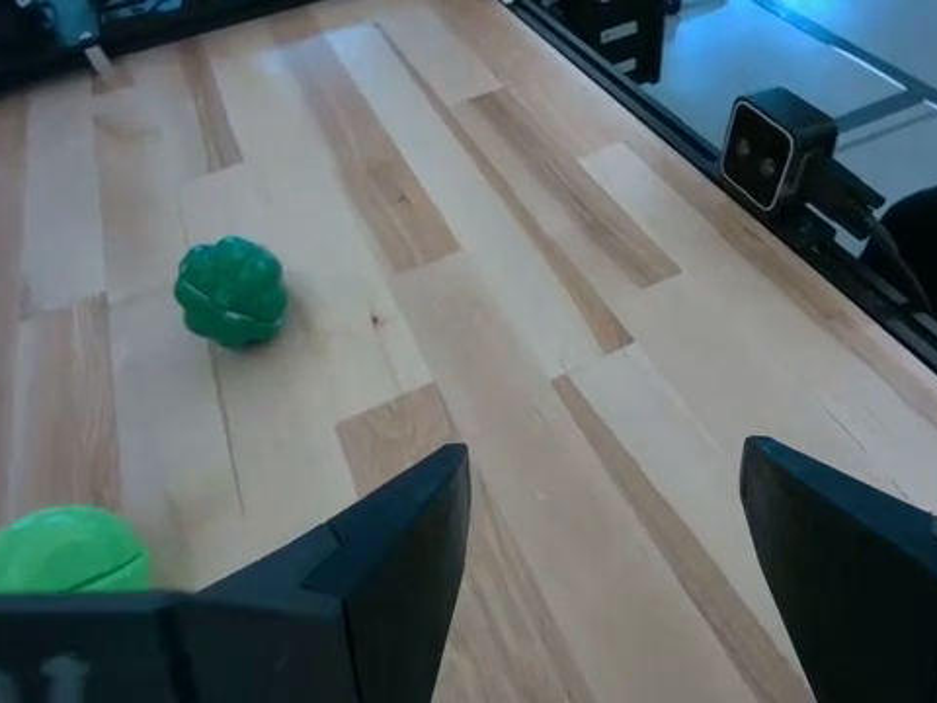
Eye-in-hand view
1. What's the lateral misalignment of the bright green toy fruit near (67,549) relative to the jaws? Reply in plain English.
Should be 16.4 centimeters left.
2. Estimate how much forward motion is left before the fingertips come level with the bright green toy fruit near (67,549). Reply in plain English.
Around 7.1 centimeters to go.
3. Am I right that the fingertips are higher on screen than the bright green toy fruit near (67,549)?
Yes.
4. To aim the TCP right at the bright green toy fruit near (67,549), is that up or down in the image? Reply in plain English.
Should be down.
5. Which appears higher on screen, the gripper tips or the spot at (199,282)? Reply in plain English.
In the 2D image, the spot at (199,282) appears higher than the gripper tips.
